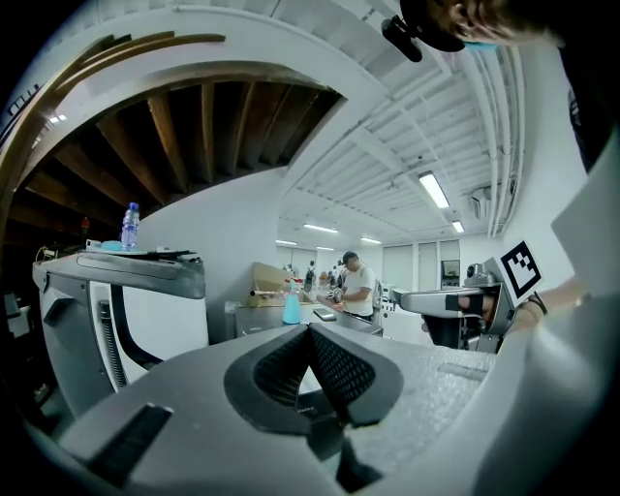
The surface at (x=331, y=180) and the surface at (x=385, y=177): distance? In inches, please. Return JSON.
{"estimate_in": 36.1}

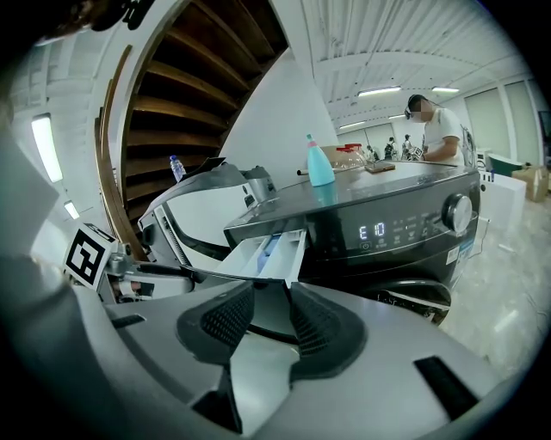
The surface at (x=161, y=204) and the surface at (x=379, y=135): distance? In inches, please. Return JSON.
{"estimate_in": 299.1}

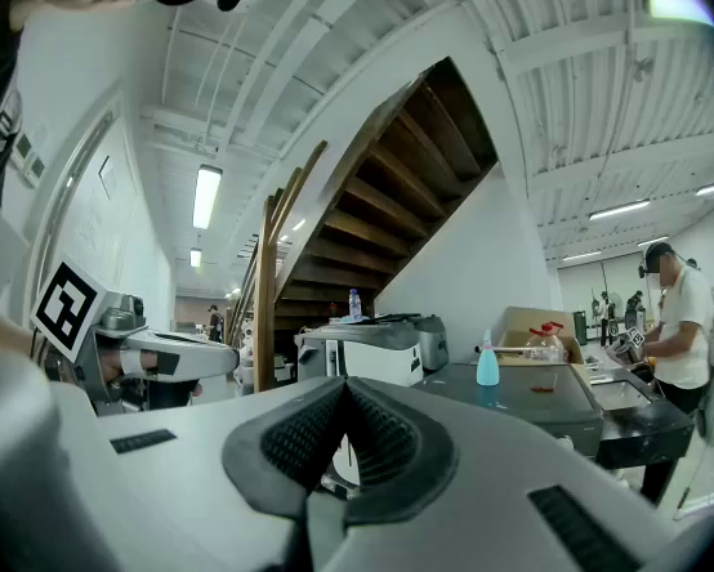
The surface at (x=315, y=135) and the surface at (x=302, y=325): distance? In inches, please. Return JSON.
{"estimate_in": 73.6}

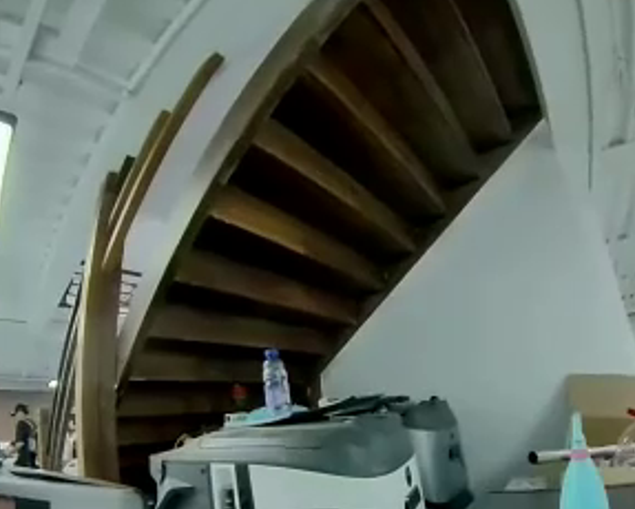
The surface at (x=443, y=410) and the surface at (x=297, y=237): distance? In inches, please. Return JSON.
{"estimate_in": 39.2}

